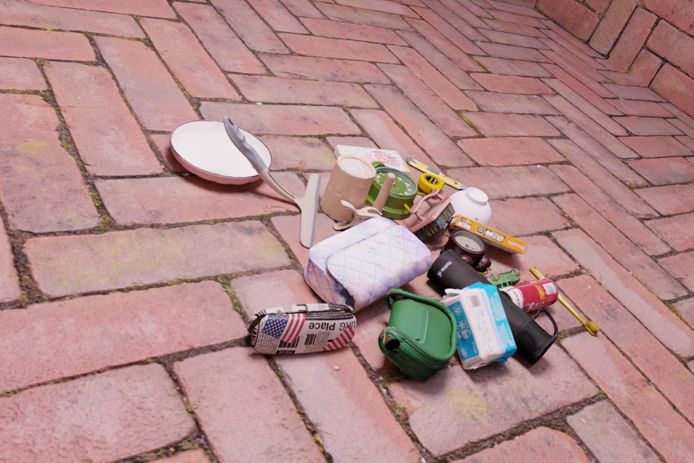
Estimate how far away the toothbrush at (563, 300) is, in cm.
124.9
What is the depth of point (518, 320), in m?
1.068
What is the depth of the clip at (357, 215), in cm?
118.0
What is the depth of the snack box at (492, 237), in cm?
128.5
